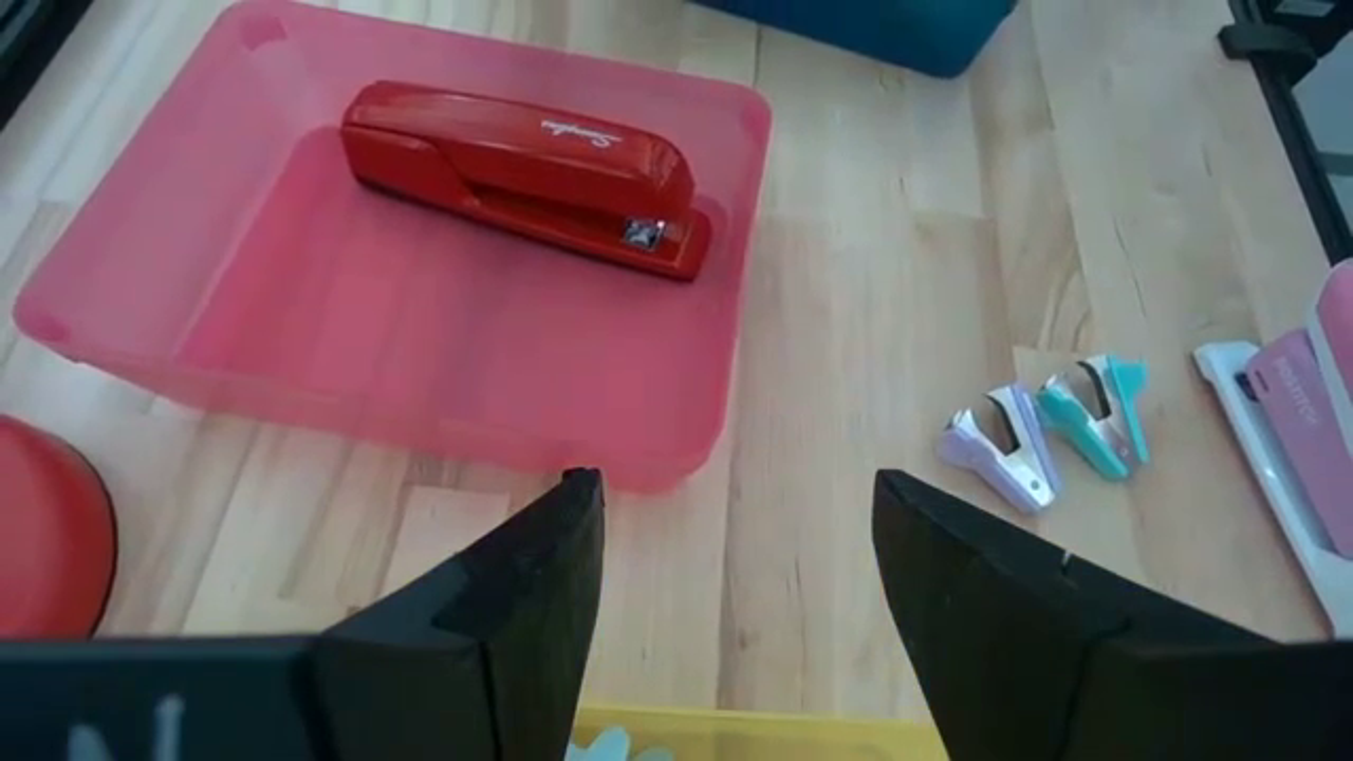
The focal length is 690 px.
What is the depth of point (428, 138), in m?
0.306
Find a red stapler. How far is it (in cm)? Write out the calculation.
Pixel: (531, 174)
Edge pixels: (343, 119), (712, 219)
Apparent size = sqrt((712 - 343)^2 + (219 - 119)^2) = 382 px
Real size: about 17.9 cm
Distance = focal length * real size / apparent size = 690 * 17.9 / 382 = 32.3 cm
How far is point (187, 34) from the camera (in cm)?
38.7
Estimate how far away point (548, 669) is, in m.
0.076
